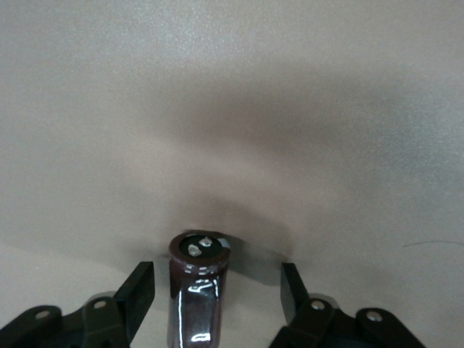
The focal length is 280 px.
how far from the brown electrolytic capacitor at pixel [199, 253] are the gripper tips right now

around 4.1 cm

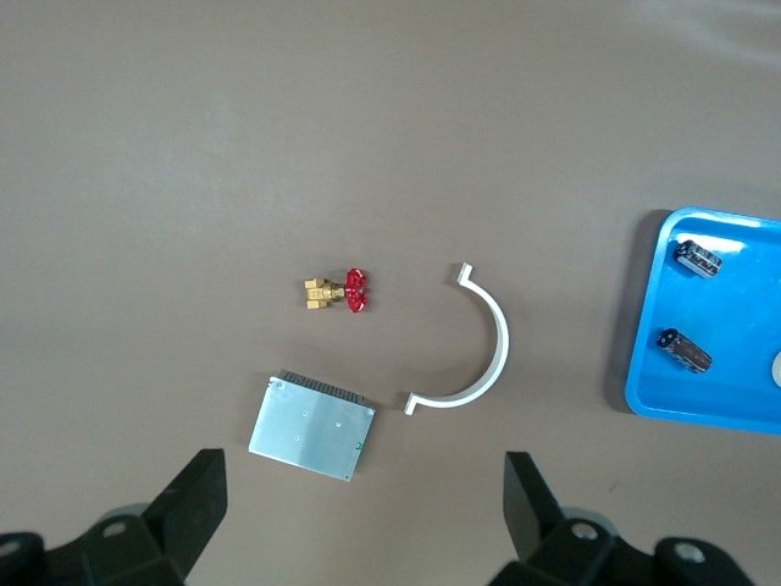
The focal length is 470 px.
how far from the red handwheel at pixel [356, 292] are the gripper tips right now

around 38.3 cm

